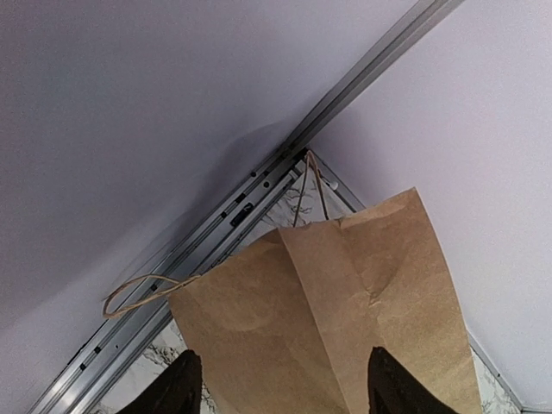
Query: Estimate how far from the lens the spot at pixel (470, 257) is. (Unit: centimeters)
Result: 43.4
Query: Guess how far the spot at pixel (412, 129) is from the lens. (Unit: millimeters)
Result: 358
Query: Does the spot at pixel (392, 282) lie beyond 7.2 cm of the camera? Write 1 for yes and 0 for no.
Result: 1
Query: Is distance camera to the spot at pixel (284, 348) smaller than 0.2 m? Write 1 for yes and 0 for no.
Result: 1
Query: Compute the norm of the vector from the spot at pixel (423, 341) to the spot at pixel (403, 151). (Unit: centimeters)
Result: 30.0
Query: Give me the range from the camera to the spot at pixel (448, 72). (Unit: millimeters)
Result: 274
